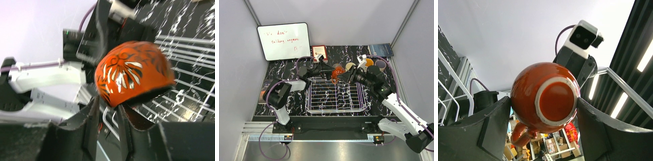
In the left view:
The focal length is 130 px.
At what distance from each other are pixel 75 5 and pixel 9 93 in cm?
55.9

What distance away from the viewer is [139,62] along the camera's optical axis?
122 mm

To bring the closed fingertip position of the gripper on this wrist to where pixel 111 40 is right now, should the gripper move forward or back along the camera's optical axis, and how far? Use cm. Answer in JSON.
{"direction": "forward", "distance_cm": 8.2}

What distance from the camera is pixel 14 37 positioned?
604 millimetres

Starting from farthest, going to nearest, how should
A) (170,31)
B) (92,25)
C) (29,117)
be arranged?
(29,117) → (170,31) → (92,25)

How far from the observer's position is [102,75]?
5.27 inches

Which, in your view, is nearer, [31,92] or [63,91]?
[31,92]

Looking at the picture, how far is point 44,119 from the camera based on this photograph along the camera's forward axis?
79.1 cm

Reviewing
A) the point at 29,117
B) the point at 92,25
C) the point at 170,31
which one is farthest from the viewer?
the point at 29,117

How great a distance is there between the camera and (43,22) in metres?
0.64

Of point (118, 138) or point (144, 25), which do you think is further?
point (118, 138)

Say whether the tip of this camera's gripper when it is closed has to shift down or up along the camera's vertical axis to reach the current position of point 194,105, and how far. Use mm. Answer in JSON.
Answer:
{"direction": "down", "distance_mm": 43}

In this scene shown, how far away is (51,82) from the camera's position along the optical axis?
13.64 inches

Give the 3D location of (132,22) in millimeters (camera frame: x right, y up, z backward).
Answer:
(41, 106, -232)

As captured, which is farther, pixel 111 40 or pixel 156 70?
pixel 111 40

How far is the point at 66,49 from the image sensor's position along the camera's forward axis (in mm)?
280

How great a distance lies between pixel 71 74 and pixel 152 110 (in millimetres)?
285

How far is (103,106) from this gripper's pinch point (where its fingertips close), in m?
0.50

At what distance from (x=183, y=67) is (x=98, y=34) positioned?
32.6cm

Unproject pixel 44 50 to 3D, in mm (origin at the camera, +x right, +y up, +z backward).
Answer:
(-337, 167, -685)

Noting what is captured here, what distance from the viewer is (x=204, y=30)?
0.38m

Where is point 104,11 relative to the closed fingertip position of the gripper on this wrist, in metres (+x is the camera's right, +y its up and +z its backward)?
(-0.005, 0.124, -0.046)

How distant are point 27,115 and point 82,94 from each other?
32.8 centimetres

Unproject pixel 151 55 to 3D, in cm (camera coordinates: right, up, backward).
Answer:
(4.1, 2.6, -12.7)

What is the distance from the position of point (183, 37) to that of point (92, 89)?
528 millimetres

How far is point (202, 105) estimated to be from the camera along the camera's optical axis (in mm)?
336

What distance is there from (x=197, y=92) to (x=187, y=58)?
0.359ft
